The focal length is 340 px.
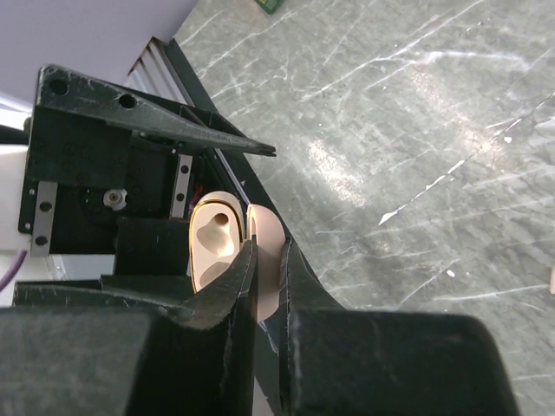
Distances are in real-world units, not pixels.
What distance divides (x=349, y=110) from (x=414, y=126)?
0.270 feet

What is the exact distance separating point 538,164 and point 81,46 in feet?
2.308

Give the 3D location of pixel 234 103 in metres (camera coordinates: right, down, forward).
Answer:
(-0.076, -0.159, 0.528)

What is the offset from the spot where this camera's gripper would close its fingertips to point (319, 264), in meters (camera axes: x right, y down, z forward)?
(0.050, 0.055, 0.279)

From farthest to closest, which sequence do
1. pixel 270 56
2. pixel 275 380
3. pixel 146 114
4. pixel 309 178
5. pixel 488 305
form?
1. pixel 270 56
2. pixel 309 178
3. pixel 488 305
4. pixel 146 114
5. pixel 275 380

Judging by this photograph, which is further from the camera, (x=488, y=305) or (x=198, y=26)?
(x=198, y=26)

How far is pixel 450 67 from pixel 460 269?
21.3 centimetres

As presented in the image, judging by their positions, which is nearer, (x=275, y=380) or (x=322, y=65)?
(x=275, y=380)

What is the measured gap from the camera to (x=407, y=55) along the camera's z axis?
15.28 inches

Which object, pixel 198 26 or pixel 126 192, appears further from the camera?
pixel 198 26

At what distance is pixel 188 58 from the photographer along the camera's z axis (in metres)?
0.598

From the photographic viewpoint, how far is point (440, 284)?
35.1 cm

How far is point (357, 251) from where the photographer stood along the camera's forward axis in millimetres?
403

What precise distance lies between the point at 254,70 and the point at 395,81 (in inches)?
8.56

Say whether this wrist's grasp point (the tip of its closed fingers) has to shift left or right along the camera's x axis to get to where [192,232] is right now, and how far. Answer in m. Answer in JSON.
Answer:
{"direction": "left", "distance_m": 0.035}

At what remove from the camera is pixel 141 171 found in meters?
0.229

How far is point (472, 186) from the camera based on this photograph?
1.122ft

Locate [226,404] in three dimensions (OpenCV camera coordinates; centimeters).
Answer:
(-1.1, 3.9, 6.6)

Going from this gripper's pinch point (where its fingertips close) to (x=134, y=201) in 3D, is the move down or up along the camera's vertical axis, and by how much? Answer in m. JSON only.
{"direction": "up", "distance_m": 0.022}

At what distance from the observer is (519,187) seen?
32.0 cm

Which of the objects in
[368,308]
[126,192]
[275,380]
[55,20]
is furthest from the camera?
[55,20]

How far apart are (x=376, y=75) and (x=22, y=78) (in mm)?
602

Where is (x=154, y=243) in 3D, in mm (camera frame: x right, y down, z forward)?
(-87, 25, 228)

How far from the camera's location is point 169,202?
9.55 inches

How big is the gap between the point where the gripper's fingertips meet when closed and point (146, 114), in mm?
100

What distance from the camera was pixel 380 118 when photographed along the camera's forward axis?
15.72 inches

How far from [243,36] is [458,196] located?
0.395 meters
